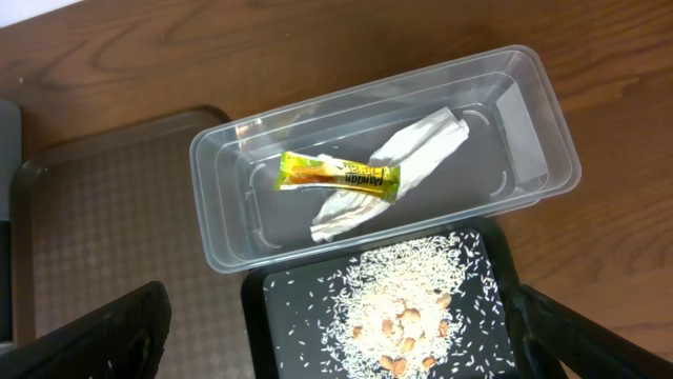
<question>How far is the spot at pixel column 258, row 223 located from the spot at pixel column 555, row 205 (millimeters)?</question>
<answer>325</answer>
<question>I'm trying to tell which is farther from the camera, the spot at pixel column 133, row 176 or the spot at pixel column 604, row 137.</question>
<answer>spot at pixel column 133, row 176</answer>
<question>how far away is the spot at pixel column 25, row 312 from the camera in this shot
Report lengths in millimeters.</question>
<answer>417</answer>
<question>I'd like the distance from the camera to the spot at pixel column 23, row 35. Report lengths in millimeters.</question>
<answer>496</answer>
<question>In this image, is the spot at pixel column 258, row 223 over 200 mm away from the camera?</question>
<answer>yes</answer>
